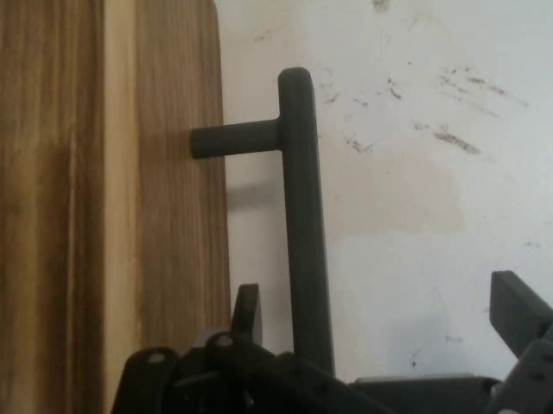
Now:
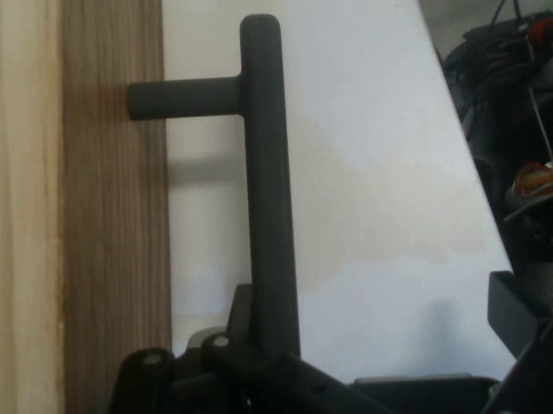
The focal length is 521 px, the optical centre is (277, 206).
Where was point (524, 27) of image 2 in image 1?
out of view
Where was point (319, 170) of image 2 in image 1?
out of view
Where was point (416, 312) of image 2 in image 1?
out of view
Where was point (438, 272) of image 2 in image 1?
out of view
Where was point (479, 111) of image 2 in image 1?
out of view
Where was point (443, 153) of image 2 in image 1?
out of view
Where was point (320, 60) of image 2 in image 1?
out of view
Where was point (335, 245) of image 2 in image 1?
out of view
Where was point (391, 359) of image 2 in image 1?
out of view
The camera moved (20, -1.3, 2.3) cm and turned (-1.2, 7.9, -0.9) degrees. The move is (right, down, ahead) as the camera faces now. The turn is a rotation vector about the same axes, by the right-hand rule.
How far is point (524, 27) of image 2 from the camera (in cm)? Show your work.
In image 1: out of view, so can't triangulate
Depth: about 61.2 cm
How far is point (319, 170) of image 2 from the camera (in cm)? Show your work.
In image 1: out of view, so can't triangulate
Depth: about 24.3 cm
